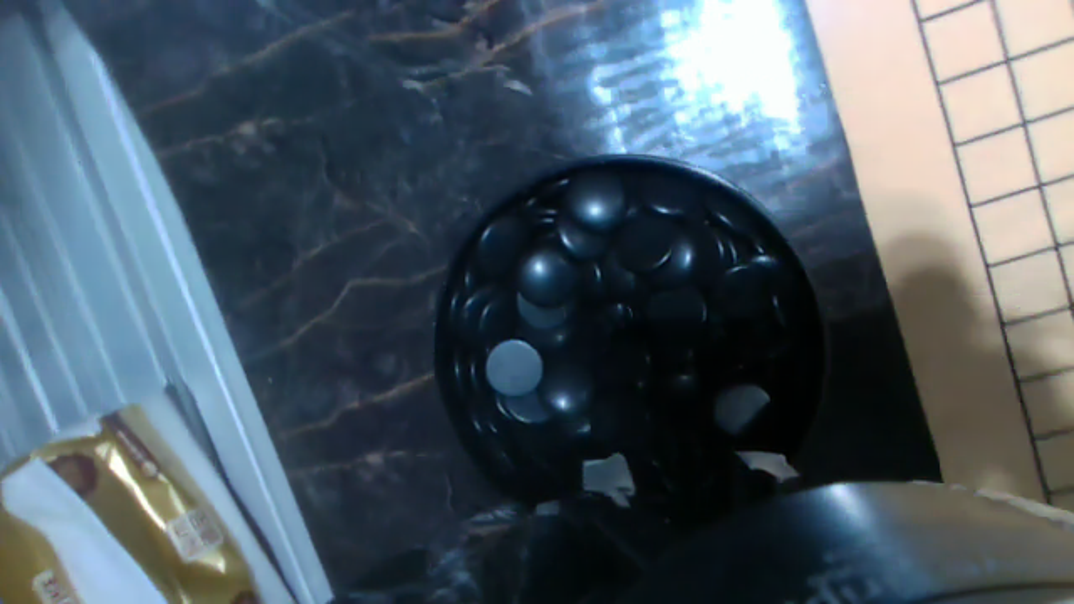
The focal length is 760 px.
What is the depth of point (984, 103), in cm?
25.9
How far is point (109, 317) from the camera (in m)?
0.34
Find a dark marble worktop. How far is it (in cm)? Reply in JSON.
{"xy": [302, 185], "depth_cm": 30.9}
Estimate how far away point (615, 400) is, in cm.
26.1
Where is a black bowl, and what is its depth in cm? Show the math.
Pixel: (630, 328)
Edges: (437, 323), (823, 342)
Apparent size = √((823 - 437)² + (342 - 323)²) = 386 px
Physical size ≈ 12.5 cm
Depth = focal length · physical size / apparent size = 760 · 12.5 / 386 = 24.6 cm
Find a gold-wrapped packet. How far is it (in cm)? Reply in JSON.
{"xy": [119, 514], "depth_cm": 28.9}
